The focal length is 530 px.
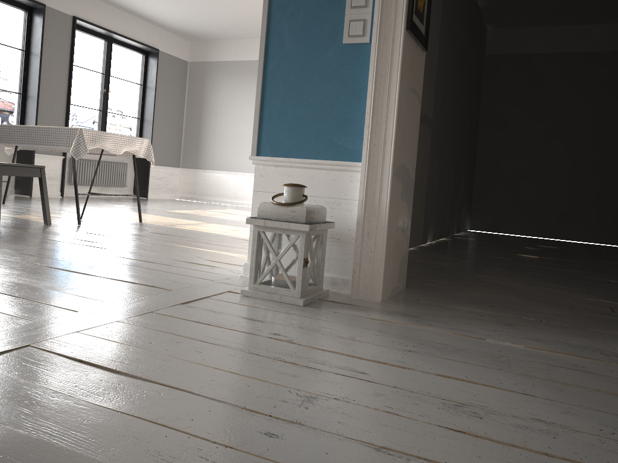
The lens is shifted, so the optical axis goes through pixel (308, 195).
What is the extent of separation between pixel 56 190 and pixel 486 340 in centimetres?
724

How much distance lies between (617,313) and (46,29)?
7.53 meters

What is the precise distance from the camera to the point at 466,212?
7484mm

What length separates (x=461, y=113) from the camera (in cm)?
642

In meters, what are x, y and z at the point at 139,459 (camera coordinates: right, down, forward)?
(-0.28, 0.44, 0.89)

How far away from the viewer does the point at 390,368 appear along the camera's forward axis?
146 cm

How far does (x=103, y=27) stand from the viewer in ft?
26.8

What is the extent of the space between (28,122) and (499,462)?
7709mm

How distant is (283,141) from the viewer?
2.53 meters

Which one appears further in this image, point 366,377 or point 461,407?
point 366,377

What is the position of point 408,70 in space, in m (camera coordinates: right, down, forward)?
(0.45, -0.56, 2.39)

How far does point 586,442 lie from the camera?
1.09 m

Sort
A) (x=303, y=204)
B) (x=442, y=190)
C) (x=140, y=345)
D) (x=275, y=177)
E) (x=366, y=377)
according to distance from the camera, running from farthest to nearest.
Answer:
(x=442, y=190), (x=275, y=177), (x=303, y=204), (x=140, y=345), (x=366, y=377)

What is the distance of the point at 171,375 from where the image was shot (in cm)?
127

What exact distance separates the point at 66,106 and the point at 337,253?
21.7 feet

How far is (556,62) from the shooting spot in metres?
7.52

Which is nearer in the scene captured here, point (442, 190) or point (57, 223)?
point (57, 223)

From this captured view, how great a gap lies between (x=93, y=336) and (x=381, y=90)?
4.86ft

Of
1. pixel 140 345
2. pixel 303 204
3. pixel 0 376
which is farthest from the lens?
pixel 303 204

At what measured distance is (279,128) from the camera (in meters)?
2.54

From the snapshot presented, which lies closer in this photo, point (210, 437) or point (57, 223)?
point (210, 437)

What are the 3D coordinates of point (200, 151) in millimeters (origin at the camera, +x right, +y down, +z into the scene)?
(-2028, -825, 9997)

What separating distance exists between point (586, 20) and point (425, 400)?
7.45 metres
